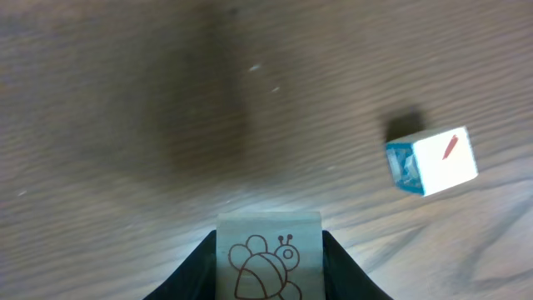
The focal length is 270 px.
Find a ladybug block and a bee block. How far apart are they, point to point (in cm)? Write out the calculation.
Ladybug block: at (263, 267), depth ≈ 7.6 cm
Bee block: at (431, 161), depth ≈ 14.5 cm
Gap across the image ≈ 9.4 cm
Depth gap = 14.5 - 7.6 = 6.9 cm
Total distance = √(gap across the image² + depth gap²) = √(9.4² + 6.9²) = 11.7 cm
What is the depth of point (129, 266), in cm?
15.2
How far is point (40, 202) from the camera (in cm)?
14.6
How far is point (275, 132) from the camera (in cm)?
16.3
